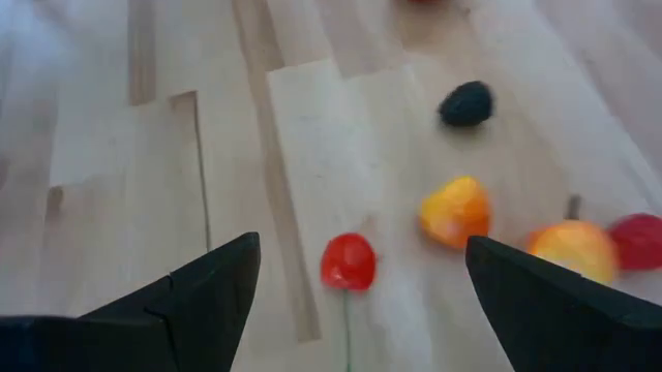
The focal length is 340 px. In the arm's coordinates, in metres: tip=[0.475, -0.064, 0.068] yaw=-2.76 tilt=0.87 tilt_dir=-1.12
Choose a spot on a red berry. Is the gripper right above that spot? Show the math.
Red berry: pixel (348, 261)
Where the gripper would land: (365, 273)
Offset right in the picture ~ -0.007 m
Offset up in the picture ~ 0.005 m
Picture right, in the arm's axes = (cos(yaw), sin(yaw)) = (cos(-2.76), sin(-2.76)) = (-0.928, -0.372)
Picture up, in the arm's axes = (-sin(yaw), cos(yaw)) = (0.372, -0.928)
Move = offset right * picture right + offset up * picture up = -0.007 * (-0.928, -0.372) + 0.005 * (0.372, -0.928) = (0.008, -0.002) m
Target = tip + move = (0.475, -0.064) + (0.008, -0.002) = (0.483, -0.066) m
Length of the move = sqrt(0.008**2 + (-0.002)**2) = 0.008 m
Lined up (within 0.02 m)? 0.008 < 0.02, so yes
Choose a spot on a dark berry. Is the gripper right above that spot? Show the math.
Dark berry: pixel (467, 105)
Where the gripper would land: (365, 273)
Offset right in the picture ~ 0.054 m
Offset up in the picture ~ 0.082 m
Picture right, in the arm's axes = (cos(yaw), sin(yaw)) = (cos(-2.76), sin(-2.76)) = (-0.928, -0.372)
Picture up, in the arm's axes = (-sin(yaw), cos(yaw)) = (0.372, -0.928)
Move = offset right * picture right + offset up * picture up = 0.054 * (-0.928, -0.372) + 0.082 * (0.372, -0.928) = (-0.020, -0.096) m
Target = tip + move = (0.475, -0.064) + (-0.020, -0.096) = (0.455, -0.160) m
Length of the move = sqrt((-0.020)**2 + (-0.096)**2) = 0.098 m
Lined up (within 0.02 m)? 0.098 >= 0.02, so no
